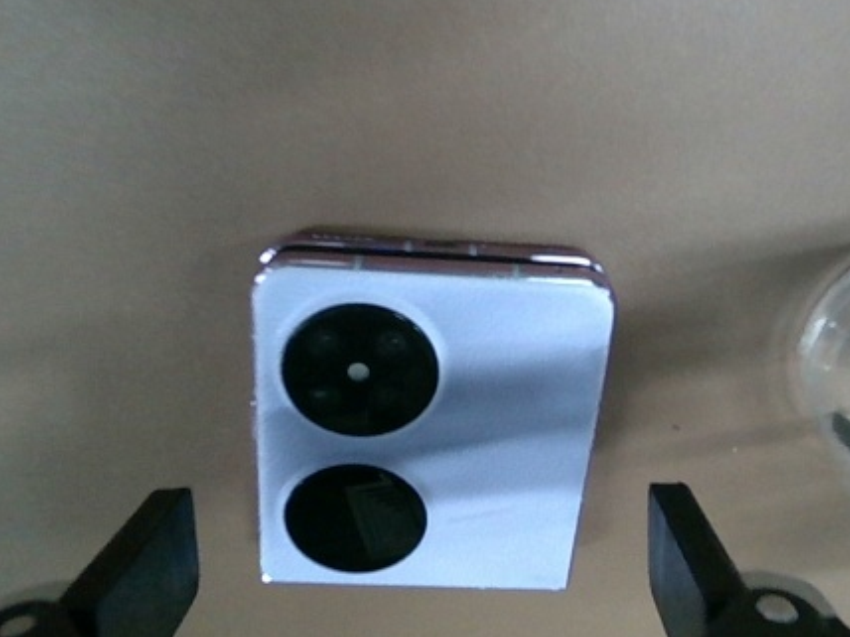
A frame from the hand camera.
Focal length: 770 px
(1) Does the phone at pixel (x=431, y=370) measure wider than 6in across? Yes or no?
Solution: no
